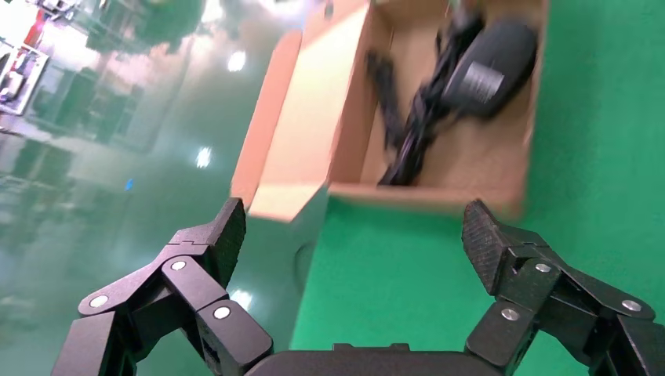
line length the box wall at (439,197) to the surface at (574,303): 19.7 cm.
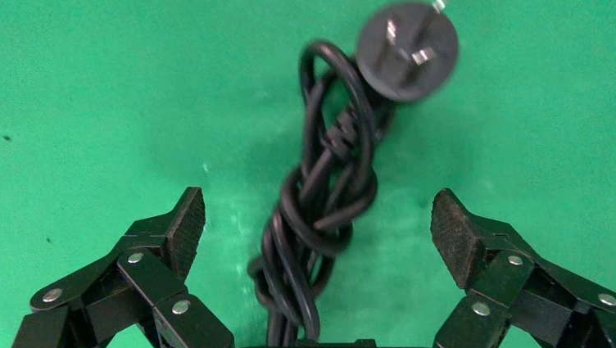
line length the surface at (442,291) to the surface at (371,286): 3.6 cm.
